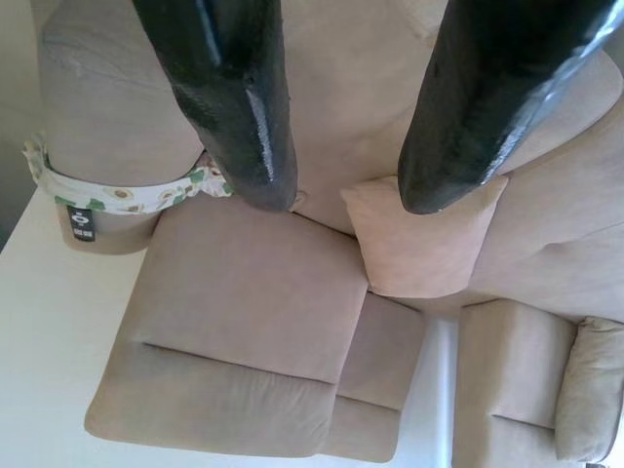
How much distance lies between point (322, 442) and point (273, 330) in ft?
1.125

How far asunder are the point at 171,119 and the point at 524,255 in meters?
0.940

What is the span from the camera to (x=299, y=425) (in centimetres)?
101.9

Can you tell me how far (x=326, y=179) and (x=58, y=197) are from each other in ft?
1.740

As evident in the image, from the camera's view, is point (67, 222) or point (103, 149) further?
point (67, 222)

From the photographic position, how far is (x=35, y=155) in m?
0.683

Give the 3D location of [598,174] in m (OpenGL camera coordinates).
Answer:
(0.573, 0.140, -0.795)

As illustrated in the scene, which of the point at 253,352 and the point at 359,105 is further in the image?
the point at 253,352

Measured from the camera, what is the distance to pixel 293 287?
3.330 ft

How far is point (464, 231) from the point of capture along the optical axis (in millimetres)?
804

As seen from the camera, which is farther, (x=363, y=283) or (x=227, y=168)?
(x=363, y=283)

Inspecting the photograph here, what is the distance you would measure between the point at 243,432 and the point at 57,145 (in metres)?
0.742

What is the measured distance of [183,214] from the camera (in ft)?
2.954

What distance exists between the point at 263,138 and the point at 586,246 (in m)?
1.142

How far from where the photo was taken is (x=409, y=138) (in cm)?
9.4

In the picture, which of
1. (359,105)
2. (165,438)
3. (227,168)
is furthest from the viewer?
(165,438)

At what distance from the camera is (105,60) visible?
45.8cm

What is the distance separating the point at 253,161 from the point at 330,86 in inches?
24.92

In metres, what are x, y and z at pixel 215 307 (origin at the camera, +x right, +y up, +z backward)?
(-0.238, -0.155, -0.939)

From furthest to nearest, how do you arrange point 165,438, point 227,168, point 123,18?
1. point 165,438
2. point 123,18
3. point 227,168

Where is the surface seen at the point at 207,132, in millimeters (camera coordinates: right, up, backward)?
(-18, 19, -66)

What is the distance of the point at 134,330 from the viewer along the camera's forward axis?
88.5cm

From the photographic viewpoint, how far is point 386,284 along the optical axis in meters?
1.039
